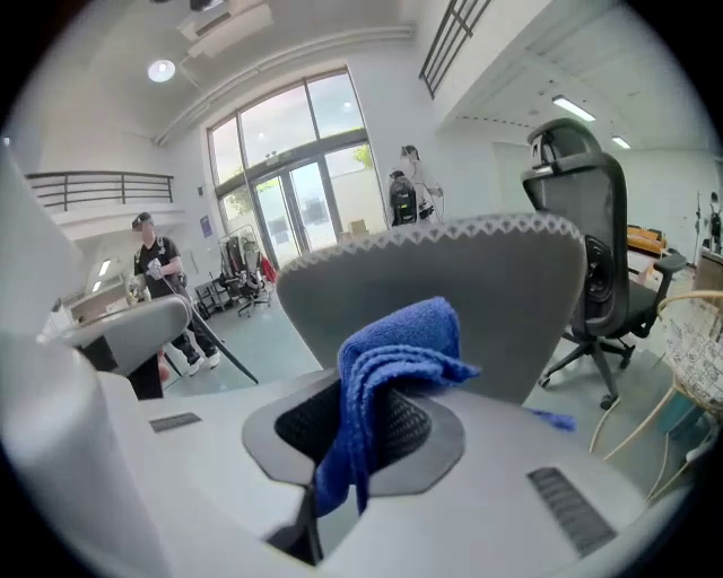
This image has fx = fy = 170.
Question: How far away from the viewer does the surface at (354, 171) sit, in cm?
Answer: 289.1 cm

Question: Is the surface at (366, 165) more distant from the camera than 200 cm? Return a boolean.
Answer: true

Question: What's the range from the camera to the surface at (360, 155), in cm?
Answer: 277.8 cm

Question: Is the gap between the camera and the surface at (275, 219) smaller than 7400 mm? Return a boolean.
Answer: true

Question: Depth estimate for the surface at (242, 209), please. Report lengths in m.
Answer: 3.105 m

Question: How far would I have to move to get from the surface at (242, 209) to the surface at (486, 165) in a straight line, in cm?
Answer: 515.2 cm

